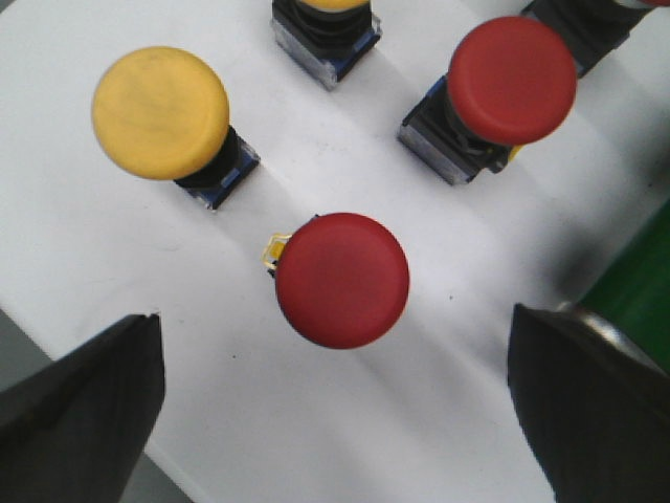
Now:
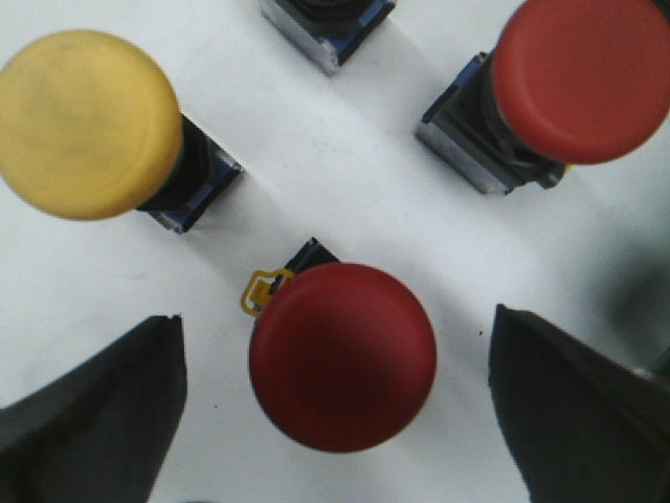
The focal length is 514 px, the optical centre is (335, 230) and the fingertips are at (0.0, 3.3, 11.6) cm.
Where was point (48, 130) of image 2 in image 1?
[138, 114]
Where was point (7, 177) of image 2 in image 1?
[107, 147]
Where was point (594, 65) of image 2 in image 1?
[517, 75]
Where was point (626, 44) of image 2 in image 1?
[539, 60]
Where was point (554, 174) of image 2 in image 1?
[500, 162]
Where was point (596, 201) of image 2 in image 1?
[540, 191]
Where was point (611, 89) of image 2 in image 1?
[530, 91]
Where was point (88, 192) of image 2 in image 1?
[164, 157]
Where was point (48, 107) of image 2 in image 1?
[138, 98]
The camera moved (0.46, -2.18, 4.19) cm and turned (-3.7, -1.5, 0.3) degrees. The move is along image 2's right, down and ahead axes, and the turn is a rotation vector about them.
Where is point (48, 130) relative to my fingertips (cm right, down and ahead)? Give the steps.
In image 1: (138, 114)
Lens distortion: small
With the camera's turn undone = (138, 114) rotated by (3.7, 1.5, -0.3) degrees = (149, 81)
Parallax in x = 149 - 48 = 101 px
Pixels from centre = 149 - 335 = -186 px
Depth = (focal length × move right - pixels from centre × move ahead) / parallax = (514 × 0.46 - (-186) × 4.19) / 101 = (236.44 - (-779.34)) / 101 = 1015.78 / 101 = 10.1 cm
Right of the camera = (x - centre x) × depth / focal length = (48 - 335) × 10.1 / 514 = -5.6 cm
Down from the camera = (y - centre y) × depth / focal length = (130 - 230) × 10.1 / 514 = -2.0 cm
Offset = (right, down, depth) - fingertips = (-5.6, -2.0, 10.1) - (0.0, 3.3, 11.6) = (-5.6, -5.3, -1.5) cm
If I closed now, would that point be between the fingertips? no
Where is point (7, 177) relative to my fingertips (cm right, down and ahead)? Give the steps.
In image 1: (107, 147)
Lens distortion: small
With the camera's turn undone = (107, 147) rotated by (3.7, 1.5, -0.3) degrees = (120, 115)
Parallax in x = 120 - 7 = 113 px
Pixels from centre = 120 - 335 = -215 px
Depth = (focal length × move right - pixels from centre × move ahead) / parallax = (514 × 0.46 - (-215) × 4.19) / 113 = (236.44 - (-900.85)) / 113 = 1137.29 / 113 = 10.1 cm
Right of the camera = (x - centre x) × depth / focal length = (7 - 335) × 10.1 / 514 = -6.4 cm
Down from the camera = (y - centre y) × depth / focal length = (177 - 230) × 10.1 / 514 = -1.0 cm
Offset = (right, down, depth) - fingertips = (-6.4, -1.0, 10.1) - (0.0, 3.3, 11.6) = (-6.4, -4.3, -1.5) cm
If I closed now, would that point be between the fingertips? no
